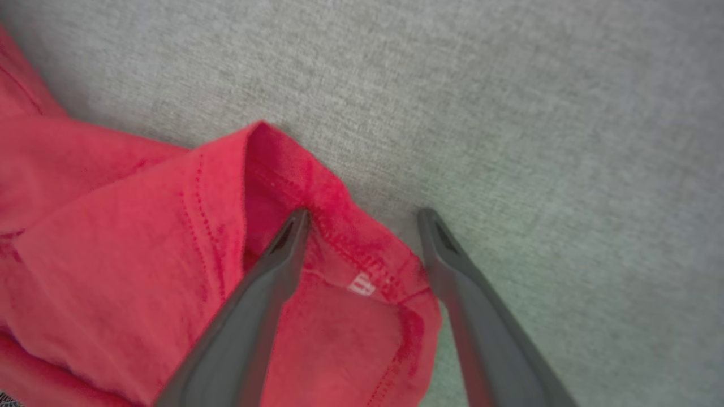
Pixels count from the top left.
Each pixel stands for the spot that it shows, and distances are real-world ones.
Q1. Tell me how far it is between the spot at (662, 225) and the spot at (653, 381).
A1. Between the spot at (662, 225) and the spot at (653, 381), the distance is 2.3 inches.

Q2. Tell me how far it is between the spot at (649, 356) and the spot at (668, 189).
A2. Between the spot at (649, 356) and the spot at (668, 189), the distance is 2.3 inches.

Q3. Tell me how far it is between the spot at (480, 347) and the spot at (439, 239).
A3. Between the spot at (480, 347) and the spot at (439, 239), the distance is 1.3 inches.

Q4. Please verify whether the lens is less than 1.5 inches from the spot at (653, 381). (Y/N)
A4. N

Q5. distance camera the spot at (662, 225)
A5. Measured from the camera, the spot at (662, 225) is 3.2 inches away.

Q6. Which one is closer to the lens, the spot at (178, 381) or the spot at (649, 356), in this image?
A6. Comparing the spot at (178, 381) and the spot at (649, 356), the smaller distance from the camera belongs to the spot at (178, 381).

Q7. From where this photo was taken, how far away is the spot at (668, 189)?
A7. From the lens, the spot at (668, 189) is about 3.1 inches away.

